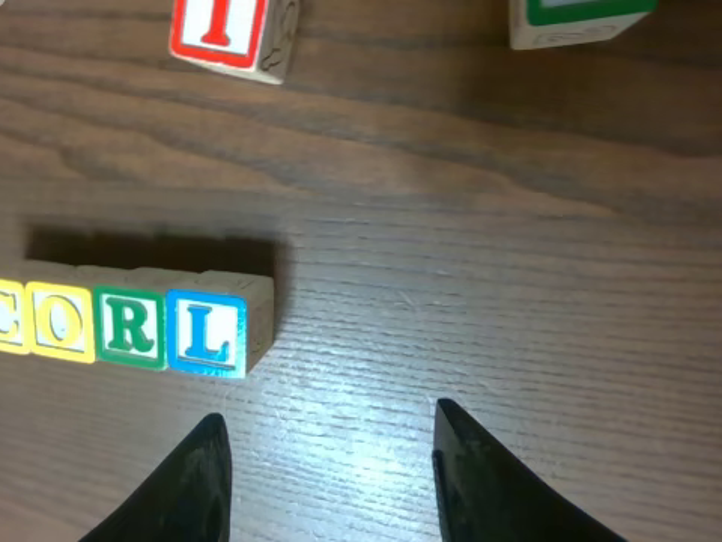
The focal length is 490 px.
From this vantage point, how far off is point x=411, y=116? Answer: about 0.170 meters
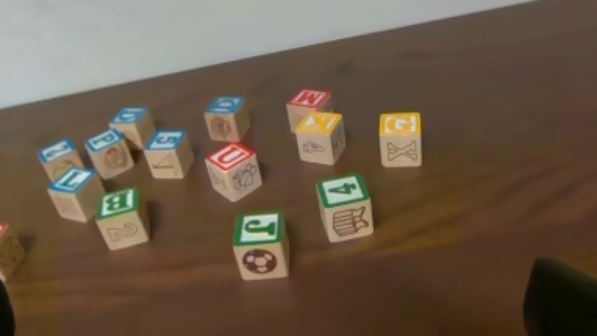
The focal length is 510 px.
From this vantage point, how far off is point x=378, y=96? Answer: about 0.493 meters
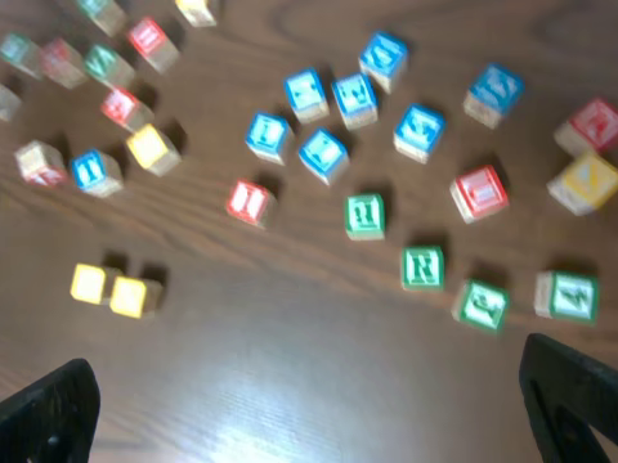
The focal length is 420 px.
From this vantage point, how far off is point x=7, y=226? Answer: about 0.439 meters
